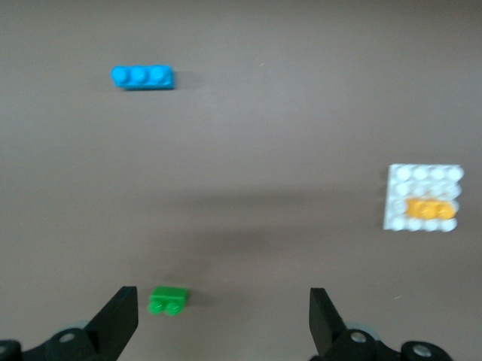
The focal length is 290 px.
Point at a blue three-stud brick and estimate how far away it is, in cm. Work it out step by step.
Pixel: (136, 77)
Edge pixels: (111, 78), (173, 76)
Apparent size = sqrt((173 - 111)**2 + (78 - 76)**2) = 62 px
Actual size ~ 10.2 cm
Distance from the camera = focal length * actual size / apparent size = 290 * 10.2 / 62 = 47.7 cm
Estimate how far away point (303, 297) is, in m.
0.595
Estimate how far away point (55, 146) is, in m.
0.552
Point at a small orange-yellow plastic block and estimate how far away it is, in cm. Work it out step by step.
Pixel: (419, 208)
Edge pixels: (430, 199), (430, 219)
Apparent size = 219 - 199 = 20 px
Actual size ~ 3.6 cm
Distance from the camera = focal length * actual size / apparent size = 290 * 3.6 / 20 = 52.2 cm
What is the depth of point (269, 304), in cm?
59.8
